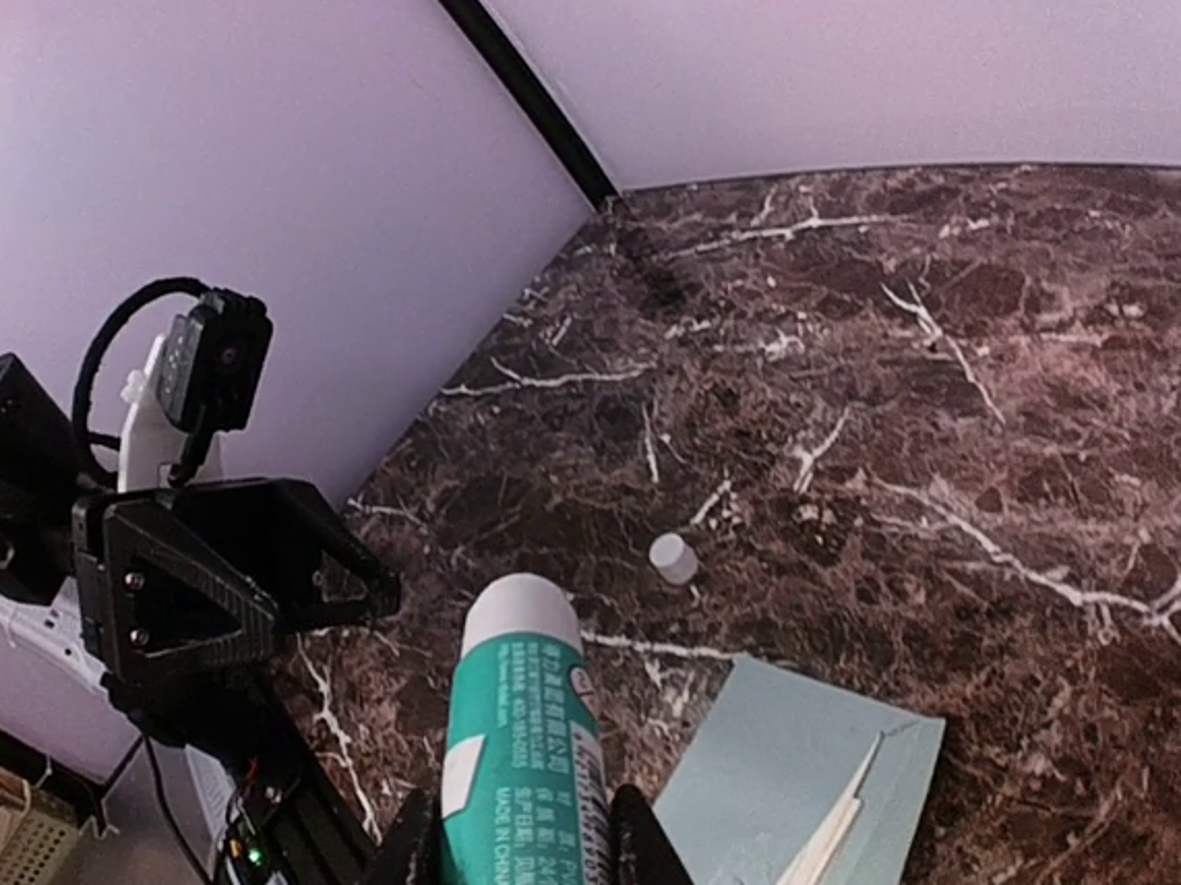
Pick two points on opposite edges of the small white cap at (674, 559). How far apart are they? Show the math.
Physical size ≈ 3.3 cm
Edge pixels: (655, 540), (693, 578)
Size in the image = √((693 − 655)² + (578 − 540)²) = 54 px
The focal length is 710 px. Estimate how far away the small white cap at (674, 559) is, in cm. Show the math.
Depth = focal length × physical size / size in the image = 710 × 3.3 / 54 = 43.4 cm
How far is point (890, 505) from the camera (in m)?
0.366
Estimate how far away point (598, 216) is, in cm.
86.1
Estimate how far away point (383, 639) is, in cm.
56.5
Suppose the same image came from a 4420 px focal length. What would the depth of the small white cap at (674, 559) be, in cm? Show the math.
Depth = focal length × physical size / size in the image = 4420 × 3.3 / 54 = 270.1 cm
